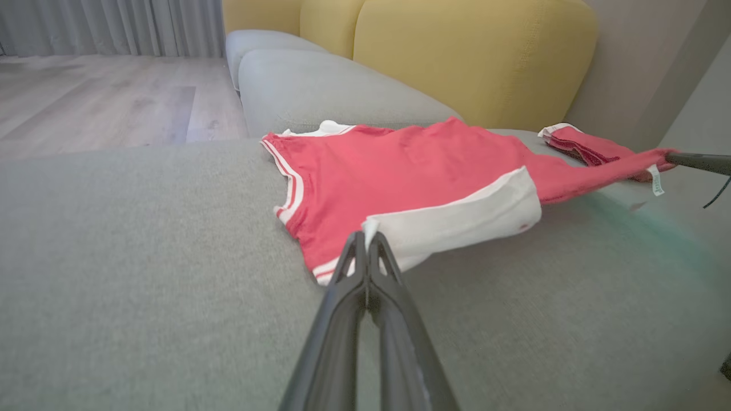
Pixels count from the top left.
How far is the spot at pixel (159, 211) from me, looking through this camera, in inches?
9.2 inches
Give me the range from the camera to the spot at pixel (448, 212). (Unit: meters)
0.126 meters
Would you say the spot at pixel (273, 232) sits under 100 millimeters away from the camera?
No
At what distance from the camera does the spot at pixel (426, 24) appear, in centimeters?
96.3 centimeters
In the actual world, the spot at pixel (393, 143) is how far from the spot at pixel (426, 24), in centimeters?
83.1 centimeters
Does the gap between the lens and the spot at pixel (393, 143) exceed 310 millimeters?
Yes
